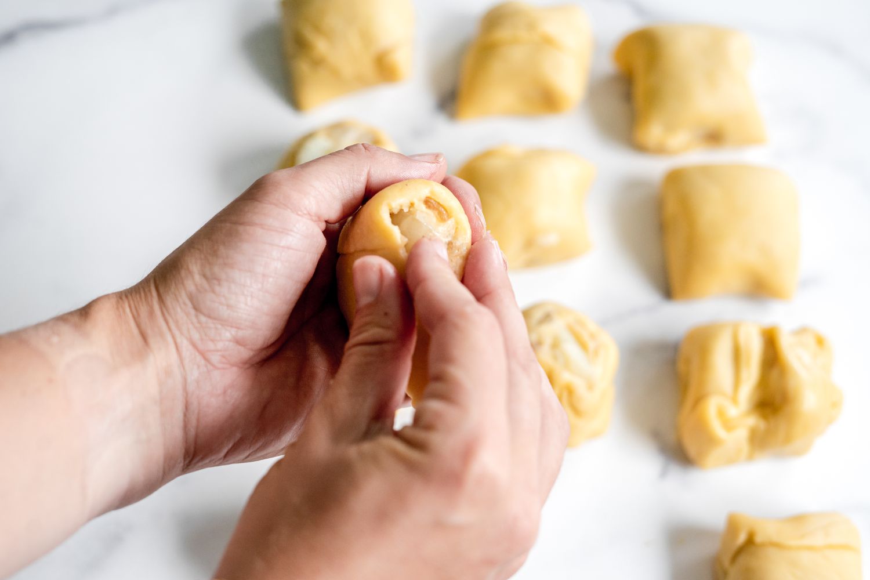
How much jaw opening does the rectangular dough parcel seen at column 753, row 392 require? Reply in plain English. A grasp on the rectangular dough parcel seen at column 753, row 392 requires a jaw opening of about 2.2 inches.
Measure the yellow dough seen at column 396, row 242 for me, longest side. Reply in plain English. End to end, the yellow dough seen at column 396, row 242 spans about 2.3 inches.
Which of the yellow dough seen at column 396, row 242 and the rectangular dough parcel seen at column 753, row 392 is at the front, depth-wise? Reply in plain English. Comparing how far the yellow dough seen at column 396, row 242 and the rectangular dough parcel seen at column 753, row 392 are from the camera, the nearer is the yellow dough.
